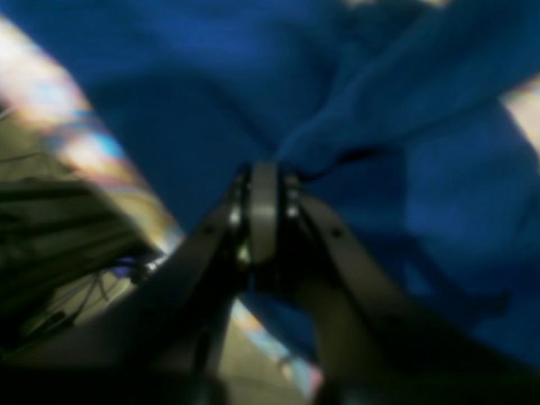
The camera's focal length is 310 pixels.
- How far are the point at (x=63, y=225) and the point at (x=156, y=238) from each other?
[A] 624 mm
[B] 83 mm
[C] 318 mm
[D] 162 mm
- [B] 83 mm
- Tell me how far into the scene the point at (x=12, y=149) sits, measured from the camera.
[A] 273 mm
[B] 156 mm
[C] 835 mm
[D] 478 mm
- [C] 835 mm
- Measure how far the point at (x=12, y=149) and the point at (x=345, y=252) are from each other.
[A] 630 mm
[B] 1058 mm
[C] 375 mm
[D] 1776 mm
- [B] 1058 mm
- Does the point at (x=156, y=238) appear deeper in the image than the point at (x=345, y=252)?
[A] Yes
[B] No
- [A] Yes
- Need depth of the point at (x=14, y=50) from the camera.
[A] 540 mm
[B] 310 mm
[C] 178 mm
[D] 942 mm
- [C] 178 mm
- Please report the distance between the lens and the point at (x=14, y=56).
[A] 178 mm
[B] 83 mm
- [A] 178 mm
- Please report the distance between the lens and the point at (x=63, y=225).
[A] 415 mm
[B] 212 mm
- [B] 212 mm
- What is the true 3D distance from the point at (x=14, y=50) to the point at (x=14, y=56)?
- 3 mm
